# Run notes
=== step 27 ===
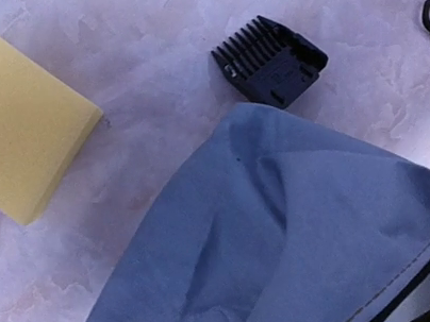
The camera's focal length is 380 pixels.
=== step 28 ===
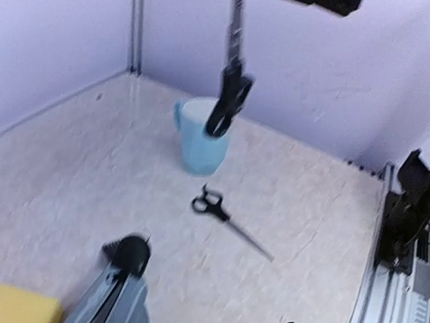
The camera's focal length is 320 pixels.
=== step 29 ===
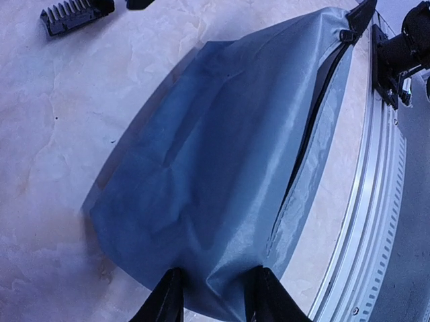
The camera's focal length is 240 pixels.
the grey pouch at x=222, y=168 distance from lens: 9.9 cm.
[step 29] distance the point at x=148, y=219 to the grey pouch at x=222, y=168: 4.5 cm.
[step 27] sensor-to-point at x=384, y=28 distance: 23.9 cm.
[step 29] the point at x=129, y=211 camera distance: 11.7 cm.
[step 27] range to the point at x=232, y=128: 21.0 cm.
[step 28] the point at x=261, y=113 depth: 80.1 cm.
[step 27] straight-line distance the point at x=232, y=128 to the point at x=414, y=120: 13.7 cm.
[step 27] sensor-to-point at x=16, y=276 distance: 19.4 cm.
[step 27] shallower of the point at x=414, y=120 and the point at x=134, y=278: The point at x=134, y=278.
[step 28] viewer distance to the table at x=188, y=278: 38.5 cm.
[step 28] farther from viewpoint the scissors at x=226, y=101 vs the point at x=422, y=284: The point at x=422, y=284.
